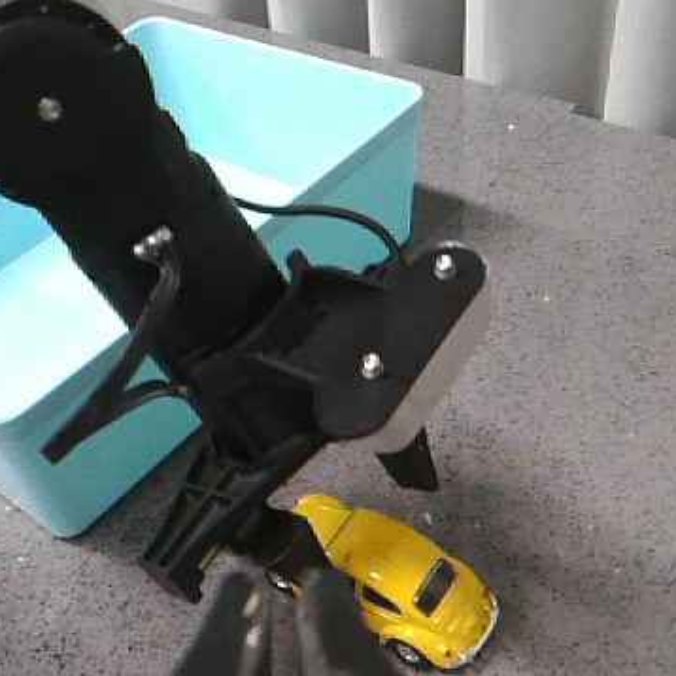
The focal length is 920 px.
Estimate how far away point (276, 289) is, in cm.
31.9
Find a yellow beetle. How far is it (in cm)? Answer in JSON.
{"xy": [427, 608], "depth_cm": 37.8}
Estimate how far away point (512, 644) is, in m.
0.397
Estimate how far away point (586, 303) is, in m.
0.539
